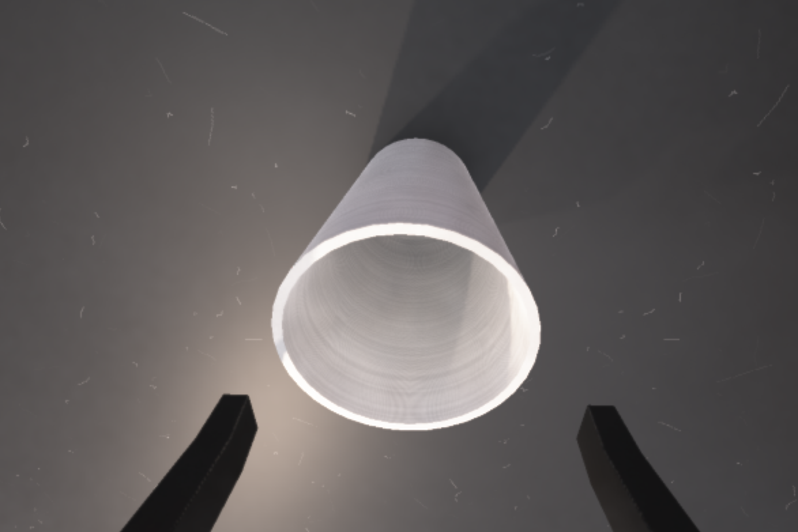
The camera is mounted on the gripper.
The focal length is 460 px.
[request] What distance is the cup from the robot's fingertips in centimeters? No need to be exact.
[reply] 7cm
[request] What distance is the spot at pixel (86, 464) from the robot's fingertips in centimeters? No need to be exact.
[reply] 37cm
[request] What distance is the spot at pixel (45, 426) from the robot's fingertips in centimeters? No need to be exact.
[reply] 36cm
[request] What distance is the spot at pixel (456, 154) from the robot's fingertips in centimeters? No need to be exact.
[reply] 13cm
